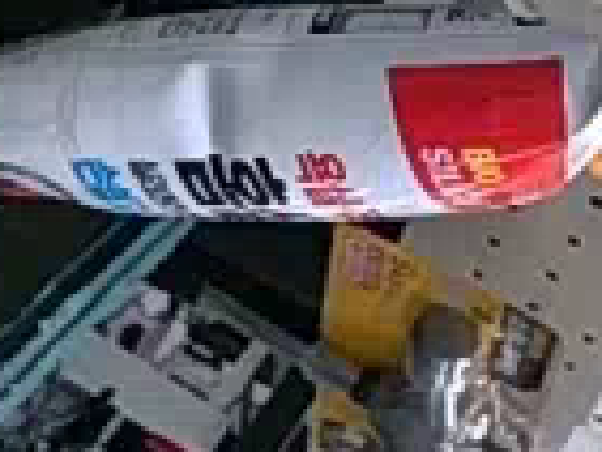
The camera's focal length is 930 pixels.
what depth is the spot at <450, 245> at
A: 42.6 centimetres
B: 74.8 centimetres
A
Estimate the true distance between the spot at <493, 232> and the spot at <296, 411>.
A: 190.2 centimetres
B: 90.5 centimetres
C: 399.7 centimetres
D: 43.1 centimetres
A
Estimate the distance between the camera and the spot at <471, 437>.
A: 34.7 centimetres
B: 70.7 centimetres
A
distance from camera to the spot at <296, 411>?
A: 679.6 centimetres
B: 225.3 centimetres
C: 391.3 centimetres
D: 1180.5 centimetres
B
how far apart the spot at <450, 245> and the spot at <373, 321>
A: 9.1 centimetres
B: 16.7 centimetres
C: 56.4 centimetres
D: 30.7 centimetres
A
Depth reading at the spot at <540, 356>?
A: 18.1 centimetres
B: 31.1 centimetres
B
